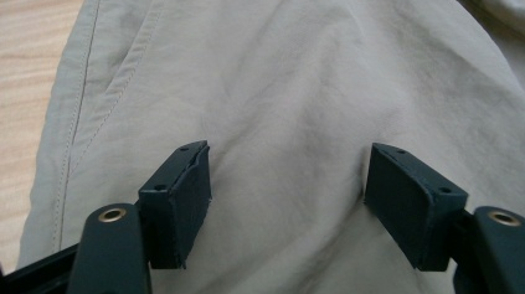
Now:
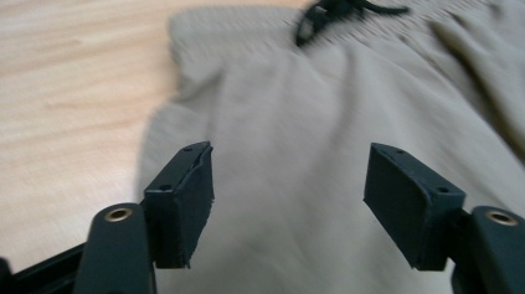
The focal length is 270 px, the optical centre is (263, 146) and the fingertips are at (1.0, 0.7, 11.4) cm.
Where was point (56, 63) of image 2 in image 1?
[10, 12]
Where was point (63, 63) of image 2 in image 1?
[19, 13]
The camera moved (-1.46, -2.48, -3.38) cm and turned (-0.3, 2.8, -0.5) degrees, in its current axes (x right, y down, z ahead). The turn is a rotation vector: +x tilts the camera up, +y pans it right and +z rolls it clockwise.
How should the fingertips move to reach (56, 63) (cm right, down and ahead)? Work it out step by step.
Match in image 1: (10, 12)
Lens distortion: small
Corrected for the turn = (10, 12) rotated by (0.3, -2.8, 0.5) degrees = (-15, 1)
Disparity in x = -15 - 56 = -71 px
Pixels from centre = -15 - 263 = -278 px
Depth = (focal length · move right - pixels from centre · move ahead) / disparity = (270 · (-1.46) - (-278) · (-3.38)) / (-71) = (-394.2 - 939.64) / (-71) = -1333.84 / (-71) = 18.8 cm
Right of the camera ≈ -14.6 cm
Down from the camera ≈ -5.8 cm
Offset = (right, down, depth) - fingertips = (-14.6, -5.8, 18.8) - (1.0, 0.7, 11.4) = (-15.6, -6.5, 7.4) cm
Between the fingers? no
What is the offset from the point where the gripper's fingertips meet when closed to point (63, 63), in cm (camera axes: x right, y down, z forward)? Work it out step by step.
Match in image 1: (19, 13)
Lens distortion: small
Corrected for the turn = (19, 13) rotated by (0.3, -2.8, 0.5) degrees = (-6, 3)
Disparity in x = -6 - 63 = -69 px
Pixels from centre = -6 - 263 = -269 px
Depth = (focal length · move right - pixels from centre · move ahead) / disparity = (270 · (-1.46) - (-269) · (-3.38)) / (-69) = (-394.2 - 909.22) / (-69) = -1303.42 / (-69) = 18.9 cm
Right of the camera = (x - centre x) · depth / focal length = (63 - 263) · 18.9 / 270 = -14.0 cm
Down from the camera = (y - centre y) · depth / focal length = (63 - 146) · 18.9 / 270 = -5.8 cm
Offset = (right, down, depth) - fingertips = (-14.0, -5.8, 18.9) - (1.0, 0.7, 11.4) = (-15.0, -6.5, 7.5) cm
Between the fingers? no
